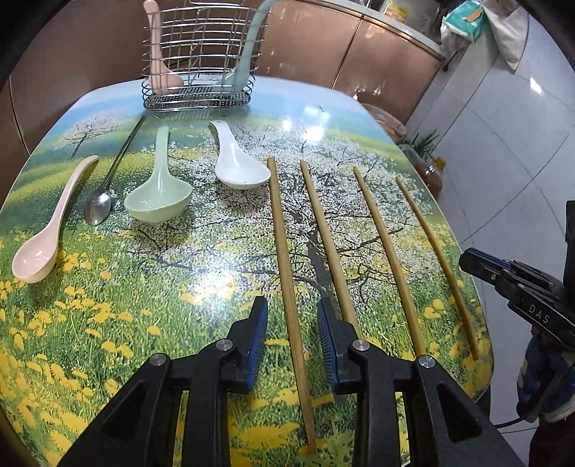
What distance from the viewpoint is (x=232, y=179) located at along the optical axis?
151 millimetres

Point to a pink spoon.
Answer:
[46, 233]

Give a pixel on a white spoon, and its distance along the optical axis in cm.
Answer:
(239, 163), 17.1 cm

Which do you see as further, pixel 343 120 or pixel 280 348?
pixel 343 120

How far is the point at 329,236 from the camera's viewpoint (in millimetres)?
168

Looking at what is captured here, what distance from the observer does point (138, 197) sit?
12.4cm

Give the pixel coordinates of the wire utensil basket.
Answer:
[197, 68]

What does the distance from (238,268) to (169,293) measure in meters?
0.05

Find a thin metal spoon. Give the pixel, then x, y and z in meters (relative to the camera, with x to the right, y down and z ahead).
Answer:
(107, 183), at (-0.163, -0.054, 0.140)

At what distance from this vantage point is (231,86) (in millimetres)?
199

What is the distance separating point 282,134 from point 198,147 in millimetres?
98

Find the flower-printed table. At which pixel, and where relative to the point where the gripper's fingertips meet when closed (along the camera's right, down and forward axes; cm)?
(201, 266), offset (-5.8, -2.1, 0.3)

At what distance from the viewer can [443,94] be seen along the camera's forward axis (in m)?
0.63

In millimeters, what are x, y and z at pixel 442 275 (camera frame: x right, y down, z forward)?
(157, 32, 190)

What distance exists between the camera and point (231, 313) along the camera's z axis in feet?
0.41

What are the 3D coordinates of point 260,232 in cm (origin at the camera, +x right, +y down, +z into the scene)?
(-2.3, -0.9, 15.8)

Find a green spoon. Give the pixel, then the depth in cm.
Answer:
[160,187], 13.7 cm

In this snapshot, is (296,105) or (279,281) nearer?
(279,281)

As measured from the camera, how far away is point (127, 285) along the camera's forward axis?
0.365 feet

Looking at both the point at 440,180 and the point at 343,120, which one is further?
the point at 440,180

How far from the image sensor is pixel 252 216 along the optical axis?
0.537 ft

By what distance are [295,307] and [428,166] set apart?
2.833 ft

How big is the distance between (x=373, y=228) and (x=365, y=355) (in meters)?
0.14
